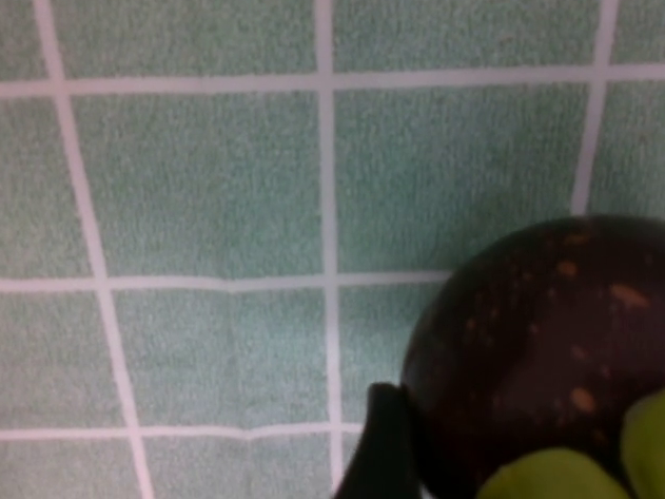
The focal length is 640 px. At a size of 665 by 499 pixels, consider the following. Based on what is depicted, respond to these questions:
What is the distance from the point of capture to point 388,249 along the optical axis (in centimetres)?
13.6

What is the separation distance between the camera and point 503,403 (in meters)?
0.089

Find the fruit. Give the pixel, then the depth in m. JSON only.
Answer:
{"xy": [533, 344], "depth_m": 0.089}

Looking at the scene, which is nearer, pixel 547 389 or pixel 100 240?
pixel 547 389

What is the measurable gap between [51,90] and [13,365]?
0.216ft

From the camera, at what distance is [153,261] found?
13.7 centimetres

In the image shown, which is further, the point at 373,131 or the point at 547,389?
the point at 373,131

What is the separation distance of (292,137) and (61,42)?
45 mm

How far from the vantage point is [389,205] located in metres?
0.132

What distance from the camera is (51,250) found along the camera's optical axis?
136 mm

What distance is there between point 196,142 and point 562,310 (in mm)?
75

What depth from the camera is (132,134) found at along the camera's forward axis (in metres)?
0.126

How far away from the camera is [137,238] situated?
0.135 meters

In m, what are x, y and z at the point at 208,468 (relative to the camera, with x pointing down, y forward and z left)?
(0.056, 0.162, 0.032)

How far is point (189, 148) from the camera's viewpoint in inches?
5.00

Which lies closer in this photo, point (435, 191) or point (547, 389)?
point (547, 389)

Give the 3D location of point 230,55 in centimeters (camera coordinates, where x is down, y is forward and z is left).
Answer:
(-3.6, 12.0, 1.9)

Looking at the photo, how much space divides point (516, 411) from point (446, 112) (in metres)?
0.061
